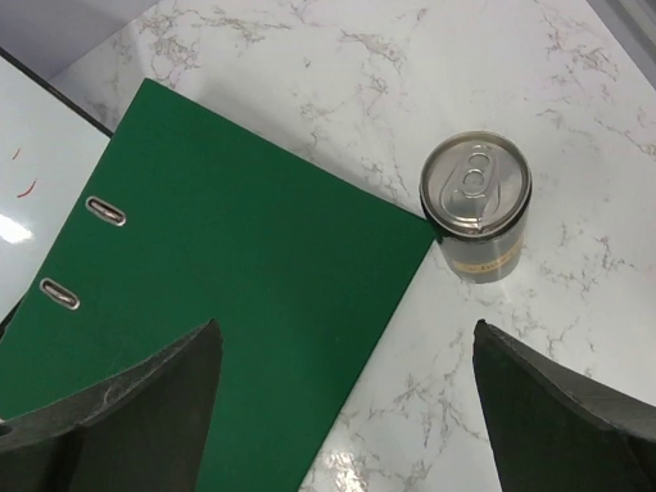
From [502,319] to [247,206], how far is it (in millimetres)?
221

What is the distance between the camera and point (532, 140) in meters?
0.386

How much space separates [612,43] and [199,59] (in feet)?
1.254

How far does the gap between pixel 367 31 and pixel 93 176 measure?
274mm

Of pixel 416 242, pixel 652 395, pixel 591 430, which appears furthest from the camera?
pixel 416 242

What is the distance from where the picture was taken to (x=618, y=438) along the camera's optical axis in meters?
0.066

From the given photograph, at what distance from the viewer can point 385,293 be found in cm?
39.3

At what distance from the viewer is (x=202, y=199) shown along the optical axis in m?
0.423

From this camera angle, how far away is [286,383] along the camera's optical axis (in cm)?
39.5

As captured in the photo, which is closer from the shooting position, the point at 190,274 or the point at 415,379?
the point at 415,379

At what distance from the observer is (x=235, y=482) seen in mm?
392

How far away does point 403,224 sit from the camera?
1.309 feet

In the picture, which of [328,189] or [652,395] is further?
[328,189]

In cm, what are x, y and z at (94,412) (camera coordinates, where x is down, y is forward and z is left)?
(2.8, 8.4, 3.9)

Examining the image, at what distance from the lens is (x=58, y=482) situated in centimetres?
6.7

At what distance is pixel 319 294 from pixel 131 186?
0.603 ft

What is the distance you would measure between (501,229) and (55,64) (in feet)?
1.835

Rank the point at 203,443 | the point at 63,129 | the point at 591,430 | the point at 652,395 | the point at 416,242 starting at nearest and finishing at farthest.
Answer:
the point at 591,430 → the point at 203,443 → the point at 652,395 → the point at 416,242 → the point at 63,129

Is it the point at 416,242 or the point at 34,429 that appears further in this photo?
the point at 416,242

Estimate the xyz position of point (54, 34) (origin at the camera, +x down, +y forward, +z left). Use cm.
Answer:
(-22.6, 55.4, 29.1)

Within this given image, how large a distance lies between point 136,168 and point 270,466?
0.882 ft

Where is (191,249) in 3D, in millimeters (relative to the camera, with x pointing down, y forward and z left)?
(3, 419, 112)

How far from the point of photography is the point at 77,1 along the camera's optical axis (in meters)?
0.533
